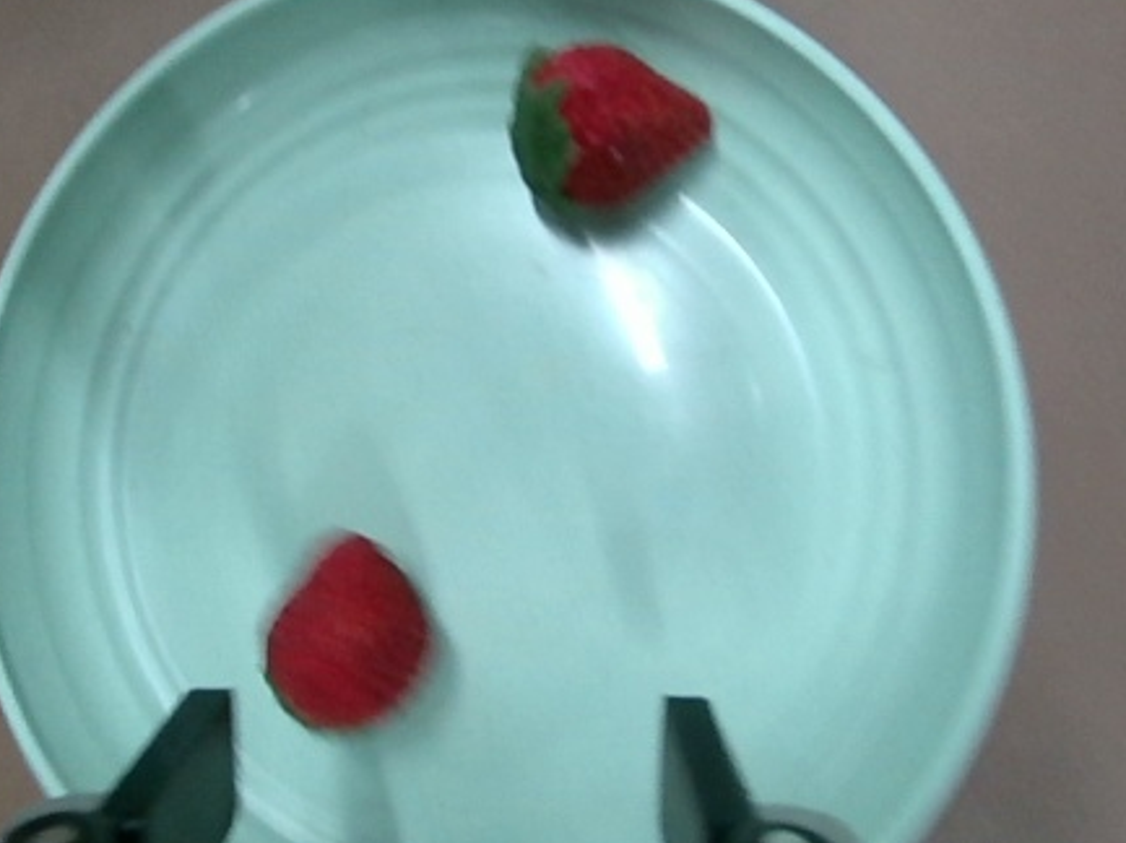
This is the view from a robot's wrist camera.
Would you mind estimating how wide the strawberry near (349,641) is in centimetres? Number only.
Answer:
2.9
